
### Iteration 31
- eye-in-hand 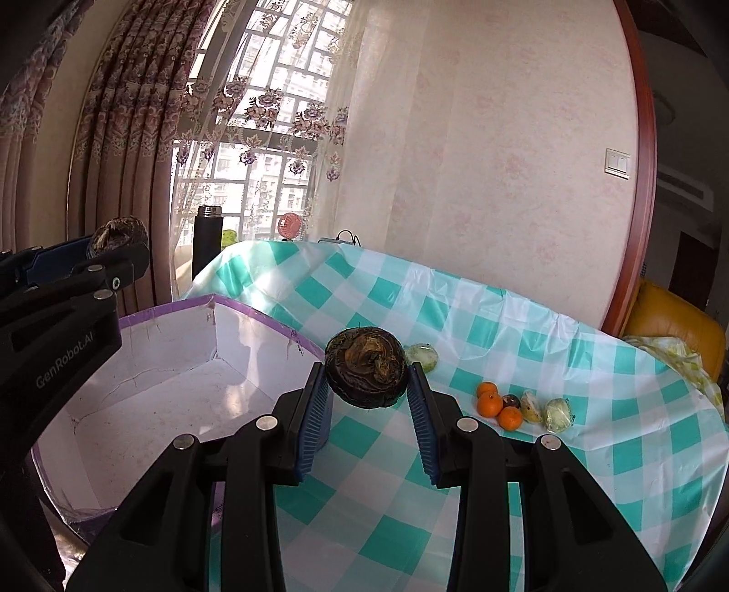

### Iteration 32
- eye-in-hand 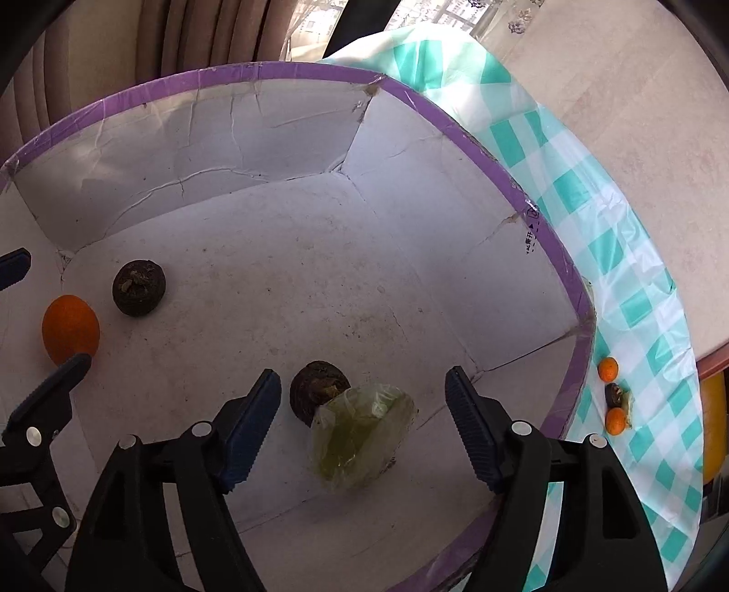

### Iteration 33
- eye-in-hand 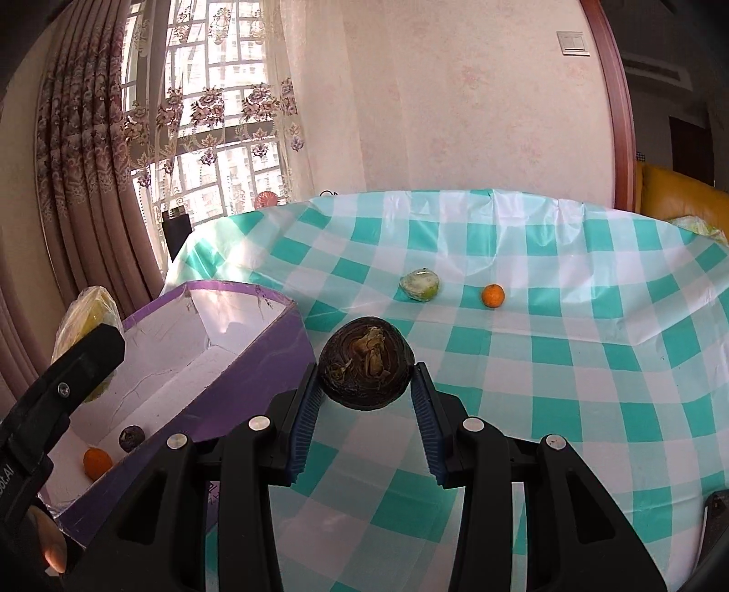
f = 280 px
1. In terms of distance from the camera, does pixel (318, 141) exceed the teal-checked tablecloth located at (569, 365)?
Yes.
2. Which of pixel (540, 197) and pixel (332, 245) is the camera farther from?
pixel (332, 245)
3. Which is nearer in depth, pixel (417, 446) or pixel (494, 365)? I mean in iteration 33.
pixel (417, 446)
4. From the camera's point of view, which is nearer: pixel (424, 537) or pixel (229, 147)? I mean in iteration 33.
pixel (424, 537)
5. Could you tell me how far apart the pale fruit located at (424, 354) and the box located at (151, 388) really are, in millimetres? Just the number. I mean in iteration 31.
468
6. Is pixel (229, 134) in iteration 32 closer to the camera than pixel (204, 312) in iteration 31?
Yes.
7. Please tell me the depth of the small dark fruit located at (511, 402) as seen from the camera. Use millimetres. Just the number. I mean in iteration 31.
406
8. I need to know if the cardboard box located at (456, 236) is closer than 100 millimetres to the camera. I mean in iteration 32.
No.
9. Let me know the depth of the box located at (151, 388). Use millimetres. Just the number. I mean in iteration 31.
316
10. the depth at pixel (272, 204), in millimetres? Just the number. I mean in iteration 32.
225
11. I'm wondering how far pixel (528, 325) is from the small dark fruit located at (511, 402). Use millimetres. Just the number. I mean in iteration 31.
167
